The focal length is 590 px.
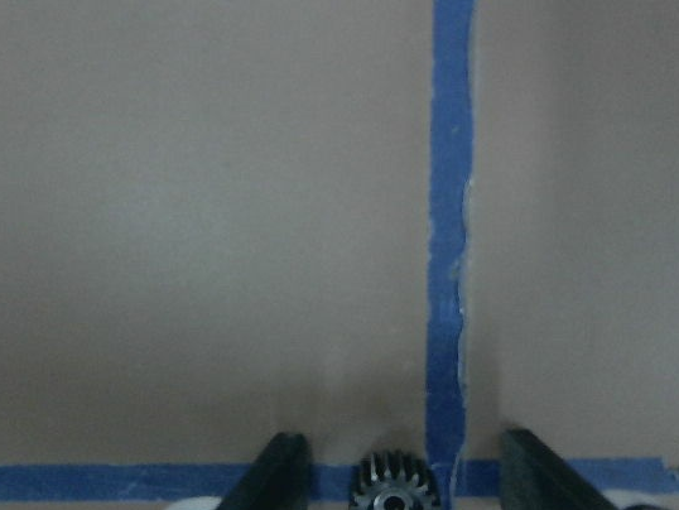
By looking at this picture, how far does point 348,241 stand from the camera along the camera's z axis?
13.9cm

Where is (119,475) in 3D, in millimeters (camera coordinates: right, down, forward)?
(-55, 55, 149)

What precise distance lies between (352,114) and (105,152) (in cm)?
5.8

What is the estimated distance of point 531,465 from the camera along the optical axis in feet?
0.40

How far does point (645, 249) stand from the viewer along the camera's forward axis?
0.14m

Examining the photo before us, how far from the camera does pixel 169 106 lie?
0.14m

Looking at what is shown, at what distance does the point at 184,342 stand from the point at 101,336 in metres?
0.02

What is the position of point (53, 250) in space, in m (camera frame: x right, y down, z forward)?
(-0.068, -0.001, 0.141)

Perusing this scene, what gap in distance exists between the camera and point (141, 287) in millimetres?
142

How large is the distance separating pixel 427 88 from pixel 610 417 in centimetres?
9.2

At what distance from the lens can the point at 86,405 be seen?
0.15 m

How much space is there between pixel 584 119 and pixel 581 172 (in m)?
0.01

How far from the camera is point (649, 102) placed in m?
0.13

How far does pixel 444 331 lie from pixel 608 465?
0.05 metres

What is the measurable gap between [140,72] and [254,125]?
0.093 ft

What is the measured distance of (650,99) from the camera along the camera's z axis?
13.3 cm

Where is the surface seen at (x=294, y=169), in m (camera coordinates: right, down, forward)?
(-0.010, -0.020, 0.137)

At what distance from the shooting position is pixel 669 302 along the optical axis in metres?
0.14
